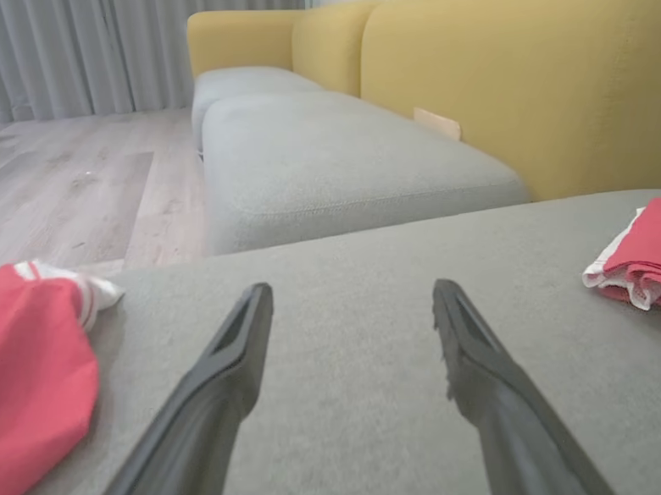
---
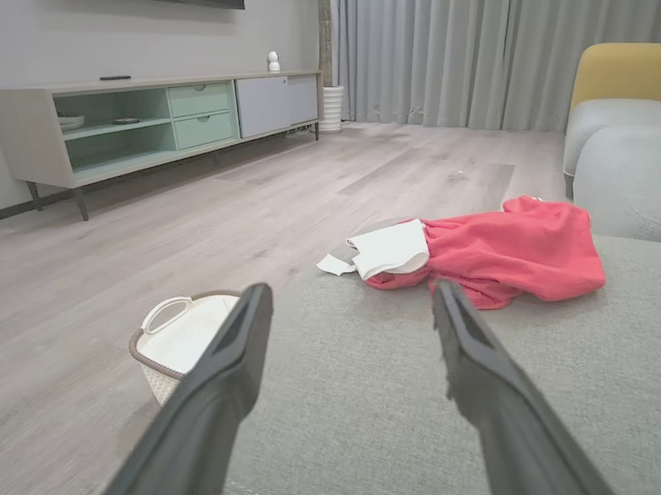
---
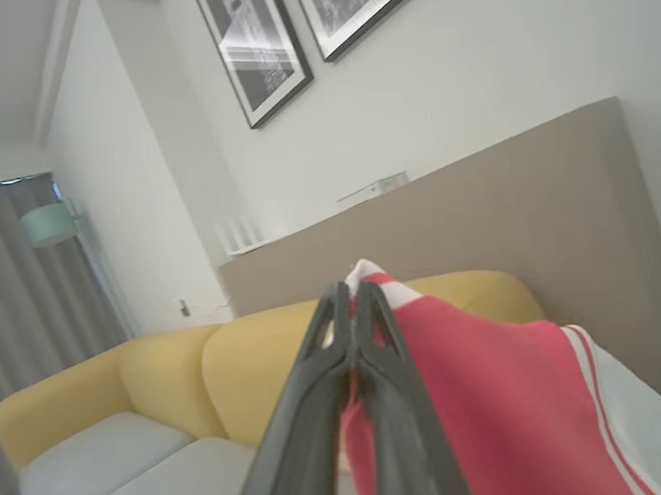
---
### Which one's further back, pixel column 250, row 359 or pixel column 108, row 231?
pixel column 108, row 231

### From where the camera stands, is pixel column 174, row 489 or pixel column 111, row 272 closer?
pixel column 174, row 489

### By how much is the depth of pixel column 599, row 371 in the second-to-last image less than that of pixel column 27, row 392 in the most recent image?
1987 mm

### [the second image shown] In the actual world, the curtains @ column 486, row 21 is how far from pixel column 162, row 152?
2919 mm

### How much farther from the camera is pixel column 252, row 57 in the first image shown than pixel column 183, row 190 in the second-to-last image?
565 mm

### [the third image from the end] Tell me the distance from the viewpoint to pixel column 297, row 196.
650 mm

